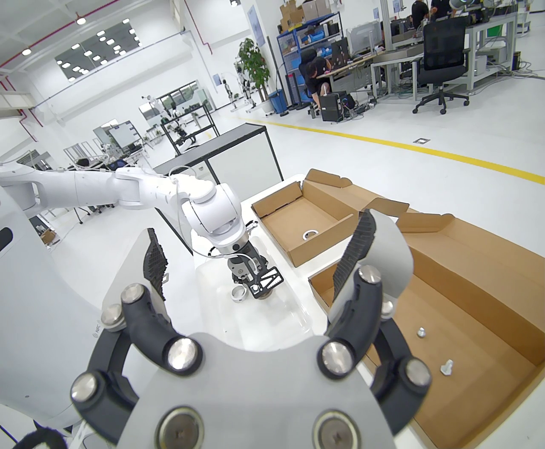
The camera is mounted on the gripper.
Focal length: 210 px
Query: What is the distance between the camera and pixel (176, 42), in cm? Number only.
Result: 523.9
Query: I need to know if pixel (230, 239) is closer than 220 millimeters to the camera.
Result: no
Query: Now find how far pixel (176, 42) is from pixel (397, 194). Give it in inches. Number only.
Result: 263.6
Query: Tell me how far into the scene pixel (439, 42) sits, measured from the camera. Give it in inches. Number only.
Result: 89.5
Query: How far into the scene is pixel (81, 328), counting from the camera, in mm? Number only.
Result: 376
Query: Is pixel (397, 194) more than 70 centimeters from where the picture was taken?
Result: yes
